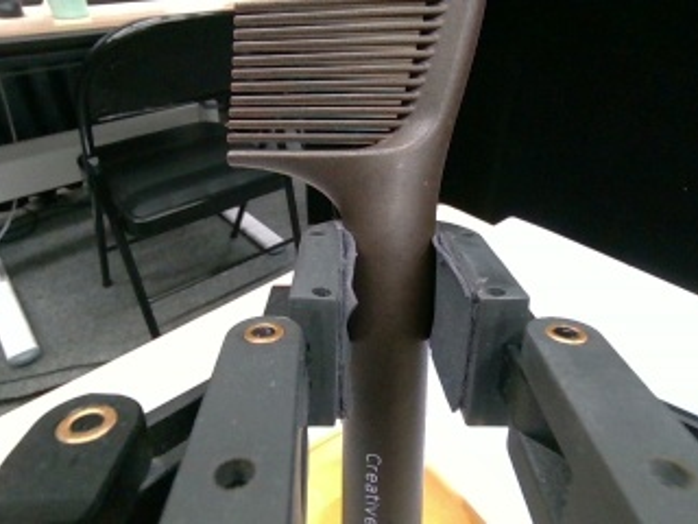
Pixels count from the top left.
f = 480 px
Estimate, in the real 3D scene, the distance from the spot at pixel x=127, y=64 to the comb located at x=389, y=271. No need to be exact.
~86cm
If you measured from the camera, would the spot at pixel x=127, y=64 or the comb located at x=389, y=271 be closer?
The comb located at x=389, y=271
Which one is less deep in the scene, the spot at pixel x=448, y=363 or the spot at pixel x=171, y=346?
The spot at pixel x=448, y=363
